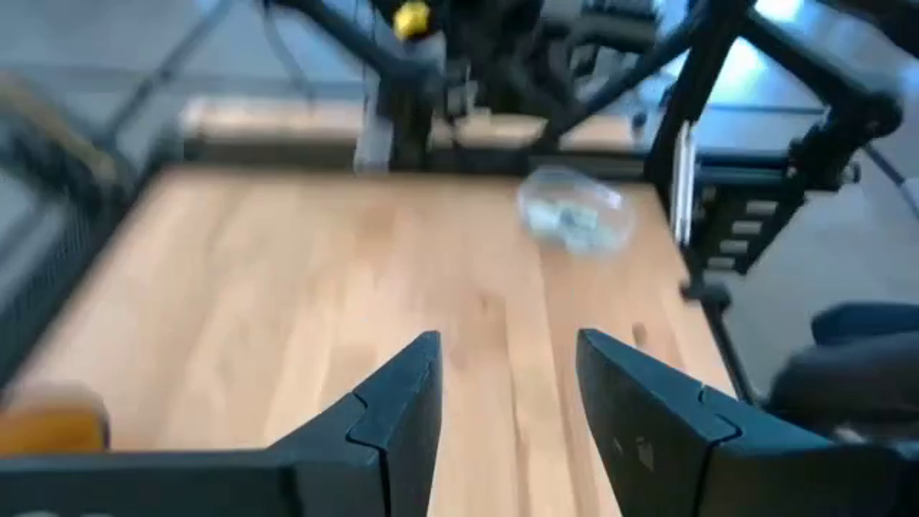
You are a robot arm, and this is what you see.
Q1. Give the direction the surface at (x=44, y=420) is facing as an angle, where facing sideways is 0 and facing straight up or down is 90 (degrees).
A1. 80

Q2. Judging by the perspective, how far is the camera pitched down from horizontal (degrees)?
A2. 47

